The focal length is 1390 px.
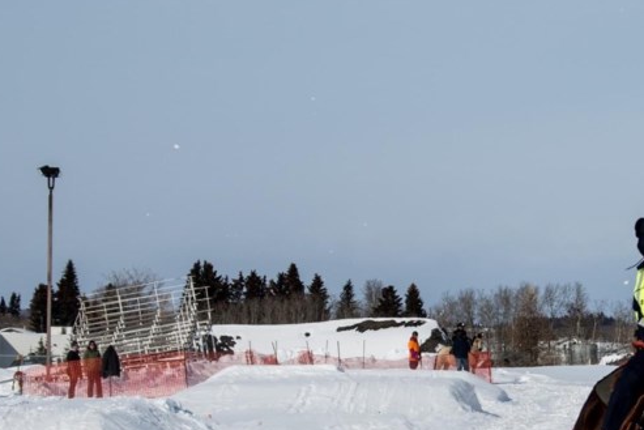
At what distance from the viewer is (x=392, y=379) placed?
1318 inches

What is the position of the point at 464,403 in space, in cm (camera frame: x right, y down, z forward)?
(324, 429, 3186)

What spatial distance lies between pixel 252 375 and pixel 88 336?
68.8 ft

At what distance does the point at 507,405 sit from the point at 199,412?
34.2 feet

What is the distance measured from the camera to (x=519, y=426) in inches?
1092

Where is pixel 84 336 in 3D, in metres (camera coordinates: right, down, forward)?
(-9.33, 4.77, 54.36)

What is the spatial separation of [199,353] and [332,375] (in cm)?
1546

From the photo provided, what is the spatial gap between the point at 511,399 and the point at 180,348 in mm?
17639

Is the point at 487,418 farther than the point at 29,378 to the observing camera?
No

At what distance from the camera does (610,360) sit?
72.2m

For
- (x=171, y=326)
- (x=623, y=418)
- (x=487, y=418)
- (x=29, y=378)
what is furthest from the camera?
(x=171, y=326)

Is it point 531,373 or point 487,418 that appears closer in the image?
point 487,418

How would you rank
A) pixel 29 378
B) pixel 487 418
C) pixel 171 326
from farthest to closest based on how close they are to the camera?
pixel 171 326 > pixel 29 378 > pixel 487 418

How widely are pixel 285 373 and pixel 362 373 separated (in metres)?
2.22

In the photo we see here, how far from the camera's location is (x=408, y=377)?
113ft

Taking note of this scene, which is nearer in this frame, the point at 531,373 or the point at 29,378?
the point at 29,378

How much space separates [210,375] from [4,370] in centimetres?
1539

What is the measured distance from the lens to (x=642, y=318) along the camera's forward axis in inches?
402

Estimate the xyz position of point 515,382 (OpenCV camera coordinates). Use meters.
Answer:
(6.66, 5.77, 48.27)

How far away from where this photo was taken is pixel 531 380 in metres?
49.7

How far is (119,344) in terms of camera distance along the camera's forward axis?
53.9 m

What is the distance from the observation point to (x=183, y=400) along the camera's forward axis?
98.8 ft

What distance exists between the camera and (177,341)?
52743mm
